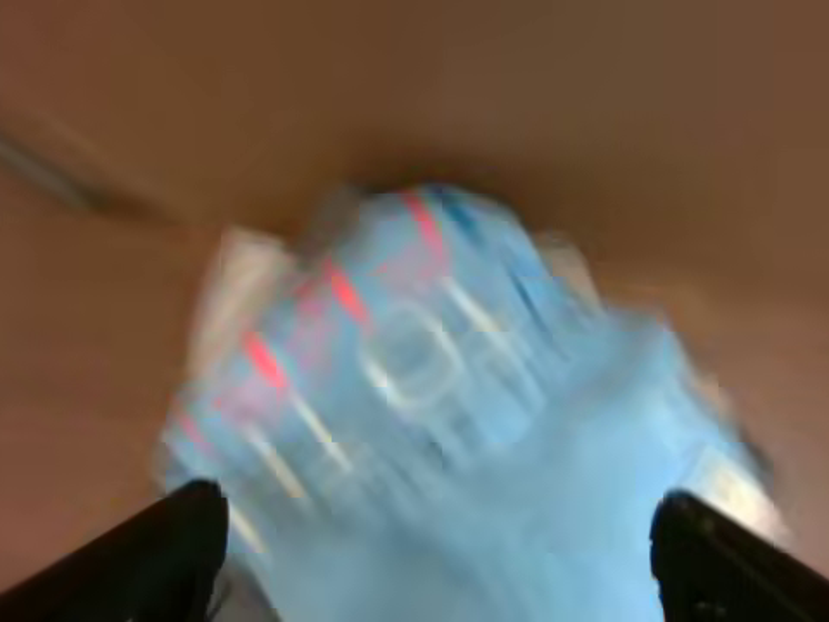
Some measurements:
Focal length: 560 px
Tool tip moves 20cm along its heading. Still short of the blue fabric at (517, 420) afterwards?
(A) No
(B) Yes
A
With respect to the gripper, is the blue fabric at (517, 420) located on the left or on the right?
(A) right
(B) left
A
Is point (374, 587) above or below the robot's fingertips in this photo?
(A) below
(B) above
A
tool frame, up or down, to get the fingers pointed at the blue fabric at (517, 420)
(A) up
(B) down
B
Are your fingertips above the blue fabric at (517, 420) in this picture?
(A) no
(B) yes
A
